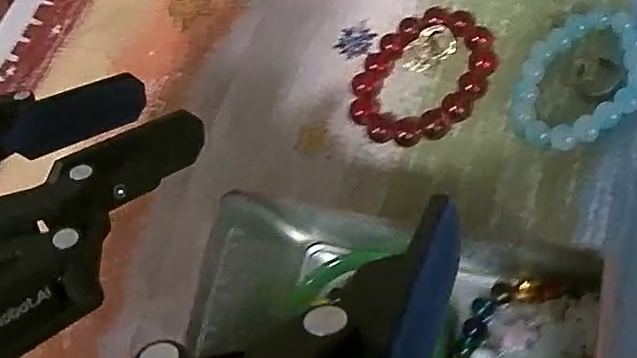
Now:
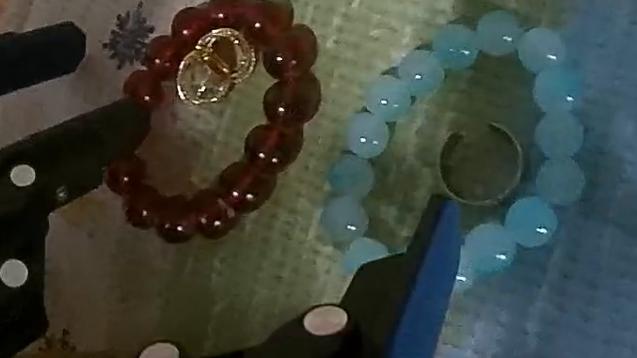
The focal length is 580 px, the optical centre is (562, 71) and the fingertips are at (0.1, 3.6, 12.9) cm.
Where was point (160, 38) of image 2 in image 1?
[387, 35]
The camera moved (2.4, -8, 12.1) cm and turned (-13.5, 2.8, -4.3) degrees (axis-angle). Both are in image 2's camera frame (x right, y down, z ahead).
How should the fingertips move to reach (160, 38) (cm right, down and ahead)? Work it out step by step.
In image 1: (387, 35)
Lens distortion: too large to triangulate
Estimated depth: about 14.5 cm
Right of the camera: about -12.2 cm
Down from the camera: about -1.0 cm
Offset = (right, down, depth) - fingertips = (-12.2, -1.0, 14.5) - (0.1, 3.6, 12.9) = (-12.3, -4.6, 1.6) cm
Between the fingers? no
